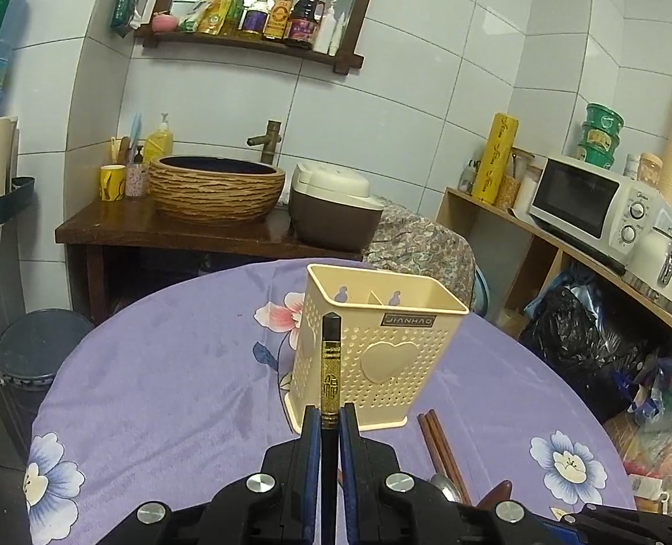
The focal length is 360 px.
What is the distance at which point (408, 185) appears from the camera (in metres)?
1.377

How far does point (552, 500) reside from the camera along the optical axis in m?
0.286

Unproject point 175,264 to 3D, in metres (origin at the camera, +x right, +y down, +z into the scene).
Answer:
(-0.559, -0.043, 1.156)

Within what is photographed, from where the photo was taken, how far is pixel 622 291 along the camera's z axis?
71.2 centimetres

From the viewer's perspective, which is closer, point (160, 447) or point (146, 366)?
point (160, 447)

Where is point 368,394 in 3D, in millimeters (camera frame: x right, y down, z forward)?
(32, 115, 321)

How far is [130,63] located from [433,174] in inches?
48.26

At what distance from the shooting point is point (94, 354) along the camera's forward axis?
0.335 m

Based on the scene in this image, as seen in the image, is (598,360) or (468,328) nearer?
(468,328)

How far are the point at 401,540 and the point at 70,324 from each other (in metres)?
0.977

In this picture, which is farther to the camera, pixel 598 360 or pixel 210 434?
pixel 598 360

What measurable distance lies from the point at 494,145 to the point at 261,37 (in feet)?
2.916

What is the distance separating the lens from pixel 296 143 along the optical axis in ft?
3.938

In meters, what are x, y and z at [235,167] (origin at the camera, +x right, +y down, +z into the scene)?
(-0.315, -0.344, 1.071)

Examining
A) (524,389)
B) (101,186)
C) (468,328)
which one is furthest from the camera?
(101,186)

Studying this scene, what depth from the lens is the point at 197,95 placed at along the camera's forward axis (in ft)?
3.383

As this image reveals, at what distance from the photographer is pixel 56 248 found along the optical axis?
28.57 inches

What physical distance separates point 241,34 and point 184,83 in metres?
0.253

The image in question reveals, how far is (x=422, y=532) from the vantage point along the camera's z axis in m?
0.053

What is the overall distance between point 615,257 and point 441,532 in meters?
1.027

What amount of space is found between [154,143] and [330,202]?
0.654 meters

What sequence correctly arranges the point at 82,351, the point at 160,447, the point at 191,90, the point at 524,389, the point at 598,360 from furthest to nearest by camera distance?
the point at 191,90 > the point at 598,360 > the point at 524,389 > the point at 82,351 > the point at 160,447

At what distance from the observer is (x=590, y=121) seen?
891mm
